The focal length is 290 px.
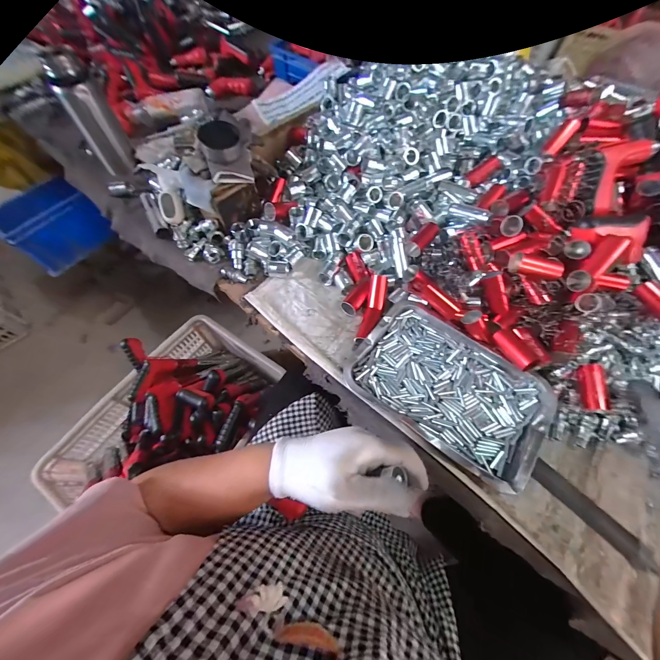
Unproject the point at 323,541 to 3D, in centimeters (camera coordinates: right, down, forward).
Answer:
(-0.7, 22.9, 31.3)

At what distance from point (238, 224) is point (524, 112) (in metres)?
0.60

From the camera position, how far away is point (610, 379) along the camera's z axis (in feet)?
1.35

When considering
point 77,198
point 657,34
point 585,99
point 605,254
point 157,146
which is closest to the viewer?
point 605,254

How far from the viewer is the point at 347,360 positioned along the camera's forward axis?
445 mm

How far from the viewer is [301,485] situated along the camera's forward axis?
0.838ft

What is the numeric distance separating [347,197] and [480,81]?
1.248ft

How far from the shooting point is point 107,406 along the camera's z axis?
77.1cm

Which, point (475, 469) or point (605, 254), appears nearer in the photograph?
point (475, 469)

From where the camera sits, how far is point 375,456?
263 mm

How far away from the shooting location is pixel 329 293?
1.719ft

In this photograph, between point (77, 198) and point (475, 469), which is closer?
point (475, 469)

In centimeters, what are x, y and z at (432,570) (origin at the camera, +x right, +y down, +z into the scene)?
(17.0, 40.0, 48.2)

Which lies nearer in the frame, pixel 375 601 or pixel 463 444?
pixel 375 601

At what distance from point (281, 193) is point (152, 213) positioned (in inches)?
10.23

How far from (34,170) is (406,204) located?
5.604ft

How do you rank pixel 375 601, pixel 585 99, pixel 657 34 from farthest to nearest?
pixel 657 34 → pixel 585 99 → pixel 375 601

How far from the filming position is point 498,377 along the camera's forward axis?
1.372ft

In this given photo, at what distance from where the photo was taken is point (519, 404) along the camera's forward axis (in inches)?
15.94

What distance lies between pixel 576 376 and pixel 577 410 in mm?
48

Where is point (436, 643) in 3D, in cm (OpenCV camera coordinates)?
(13.8, 40.8, 37.6)

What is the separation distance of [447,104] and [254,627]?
806mm

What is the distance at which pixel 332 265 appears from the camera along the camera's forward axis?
52.4cm
